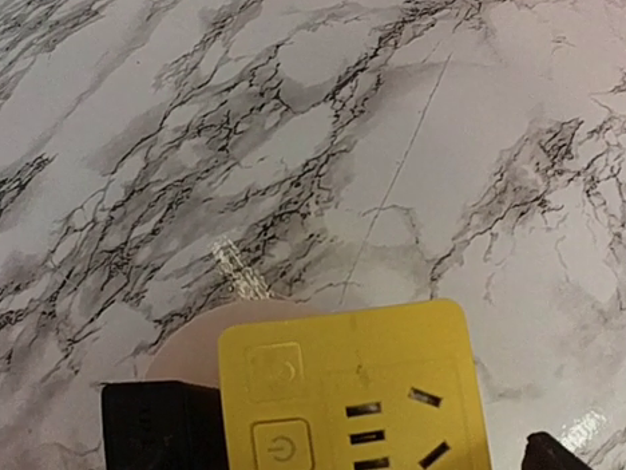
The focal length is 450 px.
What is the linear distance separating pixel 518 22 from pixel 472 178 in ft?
0.435

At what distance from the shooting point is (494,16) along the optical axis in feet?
0.840

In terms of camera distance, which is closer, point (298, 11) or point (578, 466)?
point (578, 466)

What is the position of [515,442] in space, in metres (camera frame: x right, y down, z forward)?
(0.084, 0.088, 0.164)

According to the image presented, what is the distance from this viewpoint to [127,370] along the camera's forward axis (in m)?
0.187

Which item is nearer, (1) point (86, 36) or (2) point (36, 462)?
(2) point (36, 462)

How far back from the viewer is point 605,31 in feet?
0.823

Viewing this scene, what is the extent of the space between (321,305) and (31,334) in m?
0.147

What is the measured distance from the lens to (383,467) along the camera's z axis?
8.9 cm

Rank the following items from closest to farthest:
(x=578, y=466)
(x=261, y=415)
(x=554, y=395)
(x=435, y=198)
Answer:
(x=578, y=466)
(x=261, y=415)
(x=554, y=395)
(x=435, y=198)

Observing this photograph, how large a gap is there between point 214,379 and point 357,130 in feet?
0.456

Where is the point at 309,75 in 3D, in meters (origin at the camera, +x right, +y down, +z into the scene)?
(-0.003, -0.088, 0.241)

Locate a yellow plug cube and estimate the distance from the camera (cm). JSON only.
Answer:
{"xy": [355, 415], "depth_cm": 9.4}

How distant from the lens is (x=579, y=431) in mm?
163

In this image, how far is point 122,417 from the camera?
0.106 m

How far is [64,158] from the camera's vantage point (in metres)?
0.232

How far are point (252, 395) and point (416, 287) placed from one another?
115mm

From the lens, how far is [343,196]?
0.695 feet
